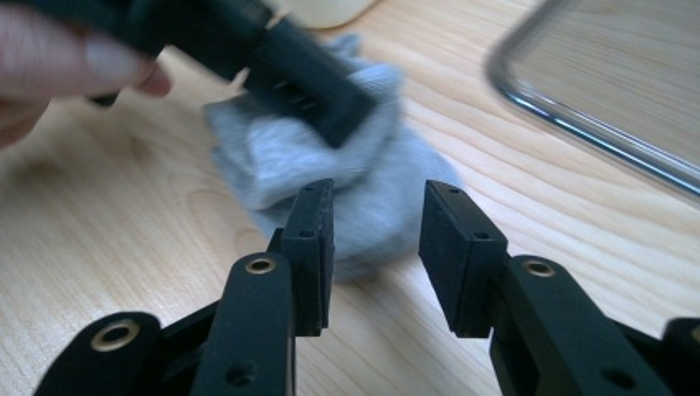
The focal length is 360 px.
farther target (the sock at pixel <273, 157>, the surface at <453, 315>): the sock at pixel <273, 157>
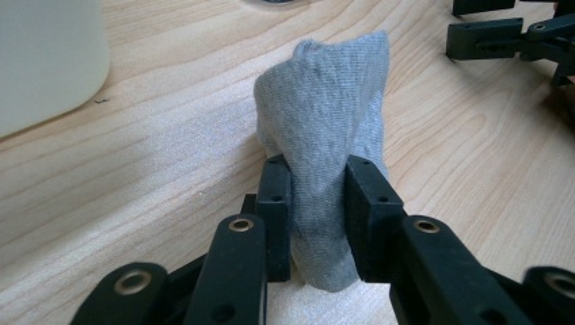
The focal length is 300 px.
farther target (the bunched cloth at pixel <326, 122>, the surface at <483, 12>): the surface at <483, 12>
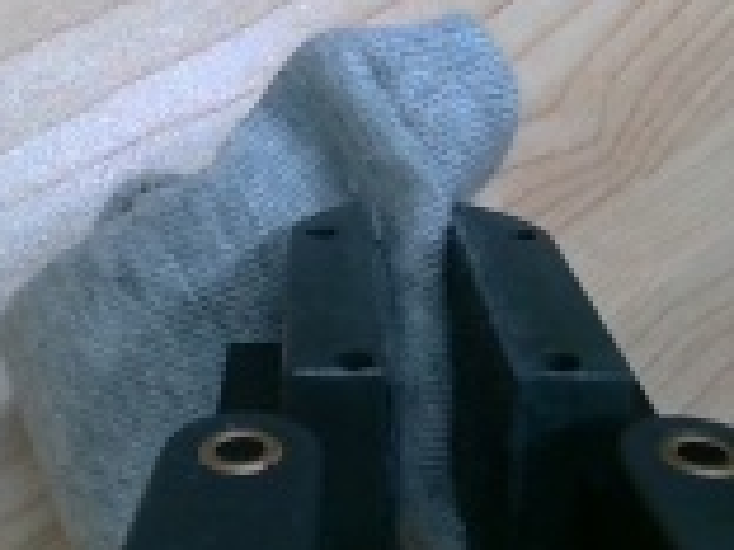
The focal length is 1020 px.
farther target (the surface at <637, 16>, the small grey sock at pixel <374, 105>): the surface at <637, 16>
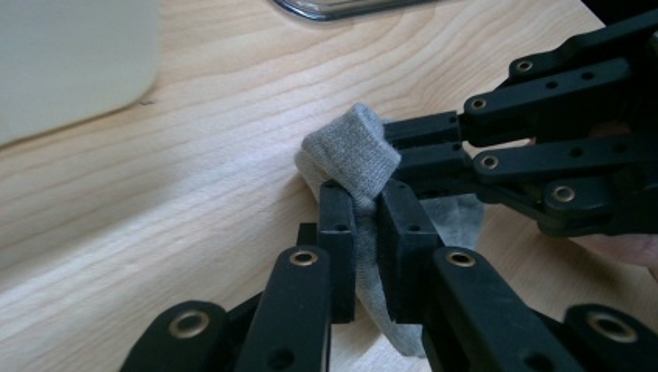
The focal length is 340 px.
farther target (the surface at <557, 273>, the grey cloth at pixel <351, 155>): the surface at <557, 273>
